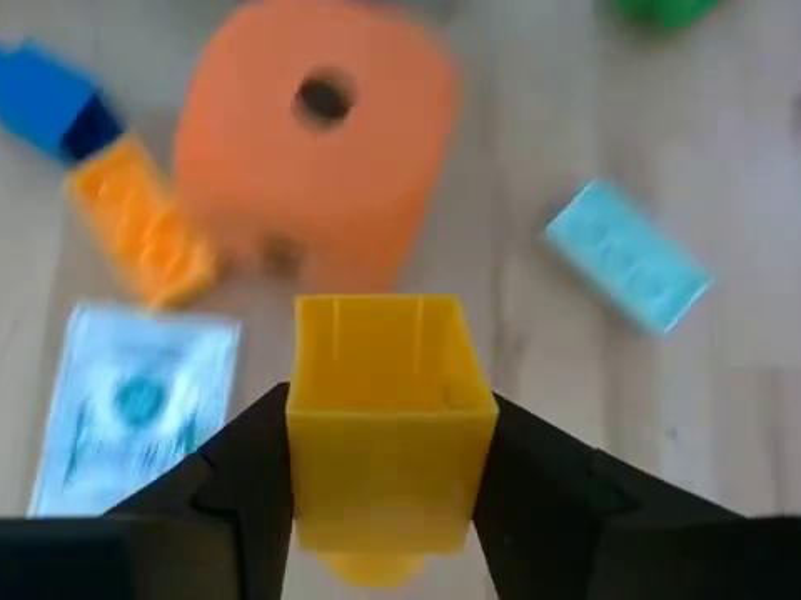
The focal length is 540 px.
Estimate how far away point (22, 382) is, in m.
0.220
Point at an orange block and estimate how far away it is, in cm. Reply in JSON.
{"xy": [139, 234], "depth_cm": 21.1}
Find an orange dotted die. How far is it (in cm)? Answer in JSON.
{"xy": [317, 142], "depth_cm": 15.7}
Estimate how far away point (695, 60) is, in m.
0.253
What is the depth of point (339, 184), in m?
0.155
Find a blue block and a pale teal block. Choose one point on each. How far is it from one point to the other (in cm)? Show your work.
Blue block: pixel (34, 100), depth: about 20.9 cm
Pale teal block: pixel (626, 250), depth: about 22.3 cm
Difference across the image: about 24.5 cm
Depth difference = 22.3 - 20.9 = 1.4 cm
Straight-line distance = sqrt(difference across the image^2 + depth difference^2) = sqrt(24.5^2 + 1.4^2) = 24.5 cm
